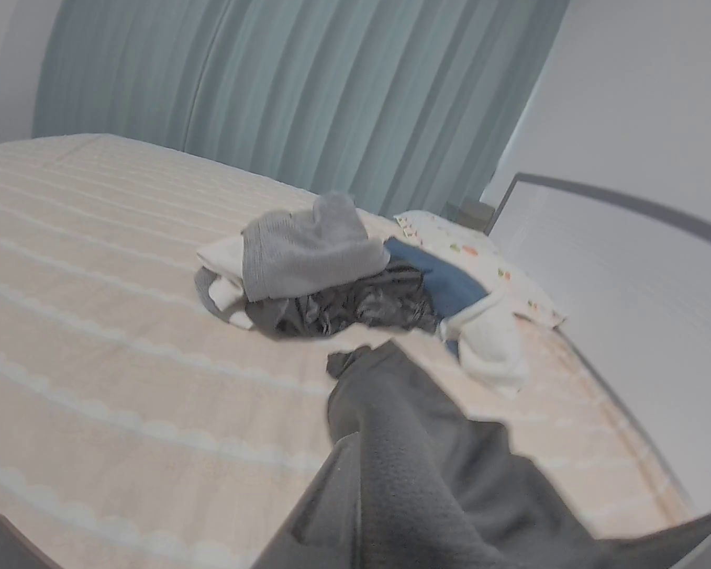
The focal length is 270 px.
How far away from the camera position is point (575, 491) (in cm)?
20.8

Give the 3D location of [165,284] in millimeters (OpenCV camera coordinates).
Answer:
(-230, -2, 291)

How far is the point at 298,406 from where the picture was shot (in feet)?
0.741

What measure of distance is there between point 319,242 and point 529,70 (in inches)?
68.35

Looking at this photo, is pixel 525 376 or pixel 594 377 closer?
pixel 525 376

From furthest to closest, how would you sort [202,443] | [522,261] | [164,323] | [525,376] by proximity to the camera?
[522,261] → [525,376] → [164,323] → [202,443]

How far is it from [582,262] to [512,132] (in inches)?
41.44

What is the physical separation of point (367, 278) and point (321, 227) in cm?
9.5

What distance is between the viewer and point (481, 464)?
0.204m

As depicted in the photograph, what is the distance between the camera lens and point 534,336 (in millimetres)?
602

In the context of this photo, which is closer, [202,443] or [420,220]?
[202,443]

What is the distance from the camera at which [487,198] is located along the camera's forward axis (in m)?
1.388

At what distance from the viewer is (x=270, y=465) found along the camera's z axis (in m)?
0.169

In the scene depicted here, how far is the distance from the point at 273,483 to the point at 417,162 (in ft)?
5.085

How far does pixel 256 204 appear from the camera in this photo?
27.42 inches

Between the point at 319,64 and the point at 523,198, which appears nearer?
the point at 523,198

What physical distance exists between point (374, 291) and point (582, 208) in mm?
788

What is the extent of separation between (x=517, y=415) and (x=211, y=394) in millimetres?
373

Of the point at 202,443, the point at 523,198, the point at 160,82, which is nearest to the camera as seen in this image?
the point at 202,443

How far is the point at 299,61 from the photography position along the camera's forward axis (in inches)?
45.70

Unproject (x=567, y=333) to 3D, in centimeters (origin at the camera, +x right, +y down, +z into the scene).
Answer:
(57.9, 12.7, 61.3)

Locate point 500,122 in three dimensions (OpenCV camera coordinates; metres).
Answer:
(0.796, -0.921, 1.278)

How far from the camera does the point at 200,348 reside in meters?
0.237
